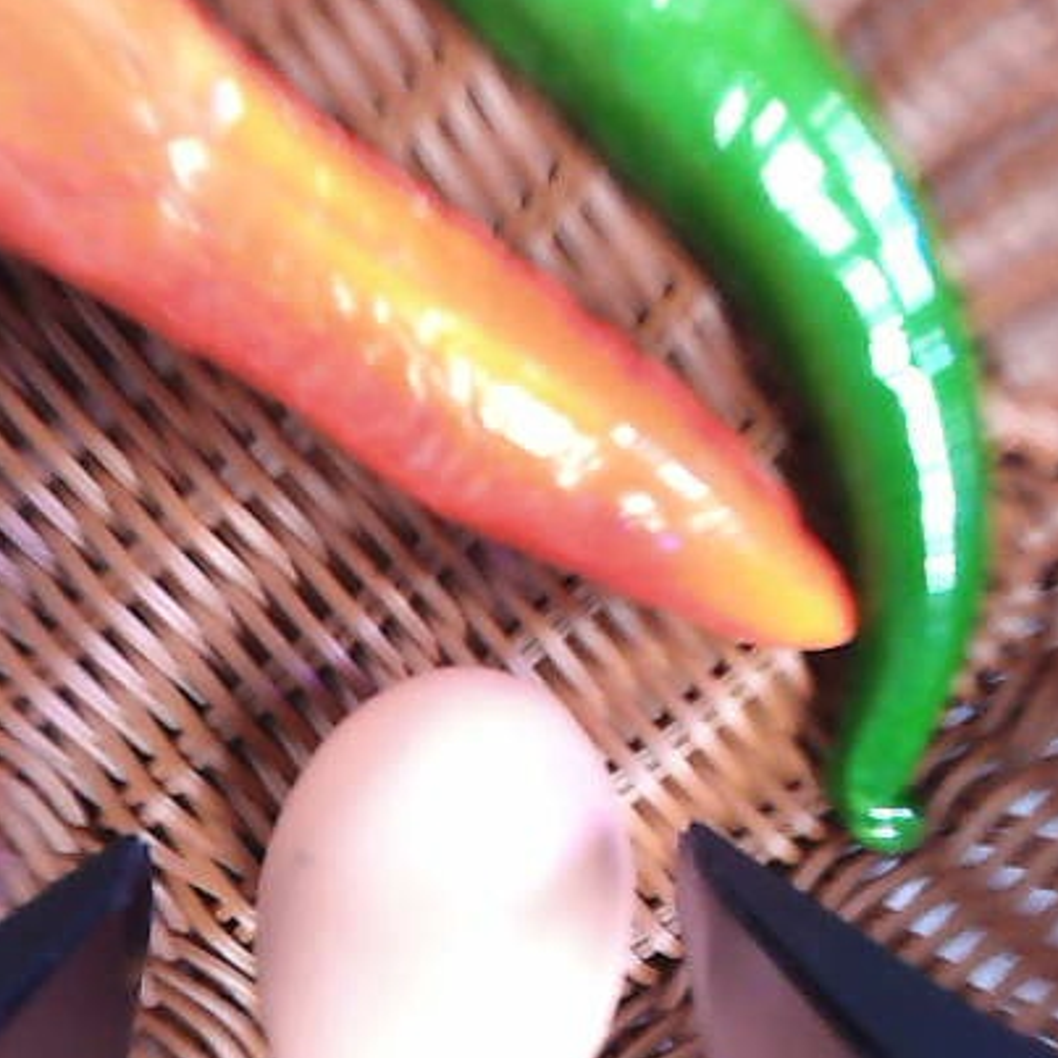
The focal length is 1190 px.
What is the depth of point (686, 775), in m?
0.174
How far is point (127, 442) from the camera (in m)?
0.165
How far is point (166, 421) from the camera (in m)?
0.165
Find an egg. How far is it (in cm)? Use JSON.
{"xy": [447, 862], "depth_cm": 13.3}
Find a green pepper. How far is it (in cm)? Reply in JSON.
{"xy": [676, 51], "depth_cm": 13.1}
